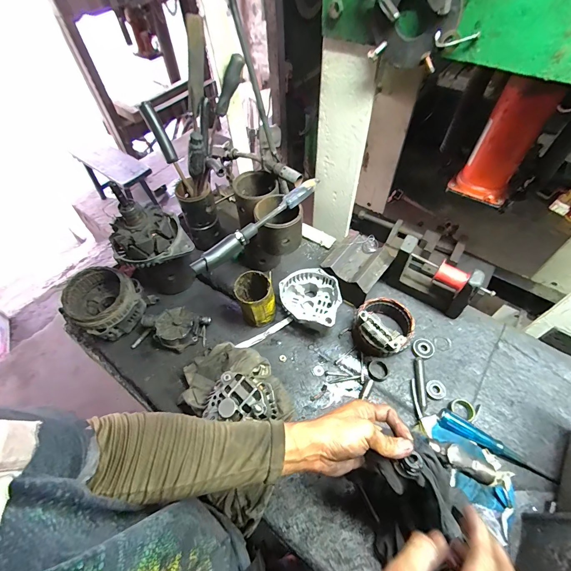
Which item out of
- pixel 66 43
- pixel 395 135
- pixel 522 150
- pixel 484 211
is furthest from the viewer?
pixel 484 211

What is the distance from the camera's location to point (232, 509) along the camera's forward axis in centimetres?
50.0

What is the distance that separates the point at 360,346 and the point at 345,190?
0.442 m

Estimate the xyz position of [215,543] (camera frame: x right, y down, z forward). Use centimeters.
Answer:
(-7.9, 29.0, 34.5)

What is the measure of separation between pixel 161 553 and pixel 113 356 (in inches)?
19.21

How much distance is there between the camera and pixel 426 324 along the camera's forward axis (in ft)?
2.206

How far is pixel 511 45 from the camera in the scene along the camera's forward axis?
1.492ft

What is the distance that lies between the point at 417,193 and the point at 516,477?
7.174 ft

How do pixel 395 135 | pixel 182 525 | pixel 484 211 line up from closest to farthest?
pixel 182 525, pixel 395 135, pixel 484 211

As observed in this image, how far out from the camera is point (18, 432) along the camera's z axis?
0.593 ft

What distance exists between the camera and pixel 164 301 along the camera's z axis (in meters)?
0.745

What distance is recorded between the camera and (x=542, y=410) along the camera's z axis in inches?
22.52

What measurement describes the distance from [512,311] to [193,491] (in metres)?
1.237

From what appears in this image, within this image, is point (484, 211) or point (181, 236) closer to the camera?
point (181, 236)

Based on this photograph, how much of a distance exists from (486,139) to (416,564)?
2.475ft

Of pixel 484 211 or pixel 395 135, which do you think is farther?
pixel 484 211

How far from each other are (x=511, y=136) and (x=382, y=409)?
2.039 feet

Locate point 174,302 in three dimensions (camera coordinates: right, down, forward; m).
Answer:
(-0.271, 0.041, 0.746)

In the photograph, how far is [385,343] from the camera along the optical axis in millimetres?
544

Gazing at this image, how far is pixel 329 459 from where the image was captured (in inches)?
13.81

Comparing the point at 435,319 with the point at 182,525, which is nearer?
the point at 182,525

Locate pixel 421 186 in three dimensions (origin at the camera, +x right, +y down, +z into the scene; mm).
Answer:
(1018, -737, 2298)

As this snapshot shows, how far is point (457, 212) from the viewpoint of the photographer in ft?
6.844
